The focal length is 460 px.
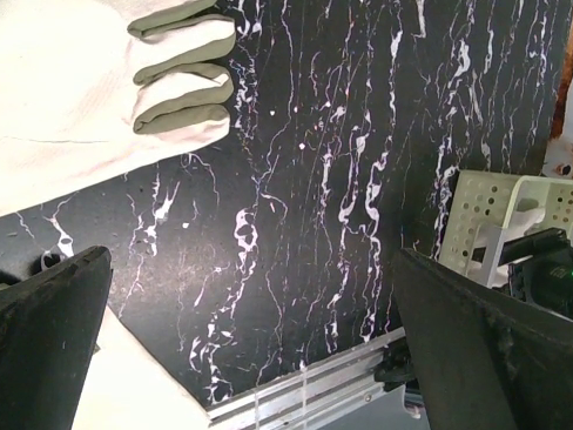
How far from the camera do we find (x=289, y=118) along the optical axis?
42.6cm

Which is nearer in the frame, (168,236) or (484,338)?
(484,338)

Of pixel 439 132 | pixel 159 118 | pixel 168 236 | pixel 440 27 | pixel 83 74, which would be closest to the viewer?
pixel 83 74

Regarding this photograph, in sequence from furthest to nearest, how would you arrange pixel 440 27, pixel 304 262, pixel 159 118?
pixel 440 27, pixel 304 262, pixel 159 118

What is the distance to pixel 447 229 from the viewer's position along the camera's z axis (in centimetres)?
63.2

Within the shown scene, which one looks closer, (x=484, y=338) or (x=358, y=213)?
(x=484, y=338)

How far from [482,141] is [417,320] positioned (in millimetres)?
564

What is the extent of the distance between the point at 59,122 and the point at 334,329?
38.2 centimetres

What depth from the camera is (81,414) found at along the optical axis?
1.193 feet

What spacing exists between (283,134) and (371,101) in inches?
4.61

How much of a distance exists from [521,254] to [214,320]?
0.388 m

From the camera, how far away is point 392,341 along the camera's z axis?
63.3cm

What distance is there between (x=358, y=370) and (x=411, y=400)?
15.7cm

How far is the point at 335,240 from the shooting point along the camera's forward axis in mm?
509

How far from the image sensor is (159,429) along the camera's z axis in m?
0.423

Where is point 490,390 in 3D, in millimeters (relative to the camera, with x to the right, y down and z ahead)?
(39, 34, 93)

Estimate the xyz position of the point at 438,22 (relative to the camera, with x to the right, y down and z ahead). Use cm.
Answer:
(16.9, -21.4, 51.6)

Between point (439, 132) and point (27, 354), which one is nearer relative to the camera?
point (27, 354)

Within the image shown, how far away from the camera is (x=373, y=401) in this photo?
643 millimetres

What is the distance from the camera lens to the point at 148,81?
12.71 inches

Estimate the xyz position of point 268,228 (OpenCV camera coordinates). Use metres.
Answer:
(-0.018, 0.013, 0.446)

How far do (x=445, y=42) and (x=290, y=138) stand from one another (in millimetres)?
239

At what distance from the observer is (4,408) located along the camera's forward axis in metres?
0.085
